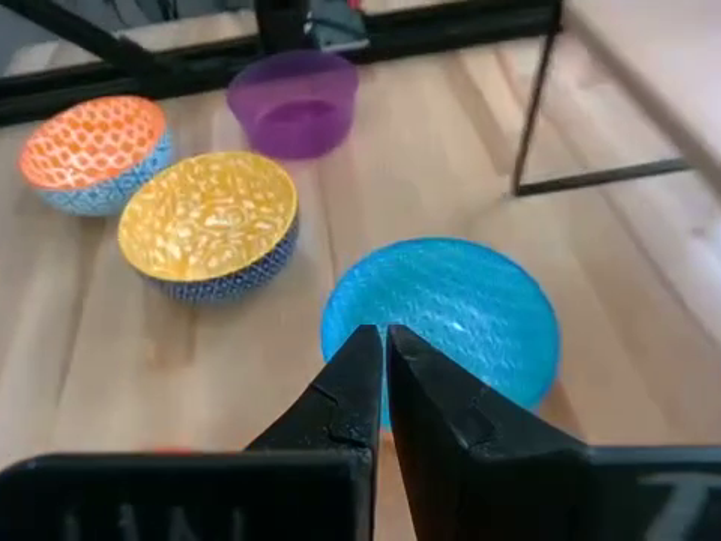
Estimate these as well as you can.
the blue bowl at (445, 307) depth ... 274 mm
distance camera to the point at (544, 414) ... 274 mm
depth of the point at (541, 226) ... 359 mm
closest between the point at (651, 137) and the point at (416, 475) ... The point at (416, 475)
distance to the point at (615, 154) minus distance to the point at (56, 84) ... -123 mm
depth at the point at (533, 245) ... 349 mm
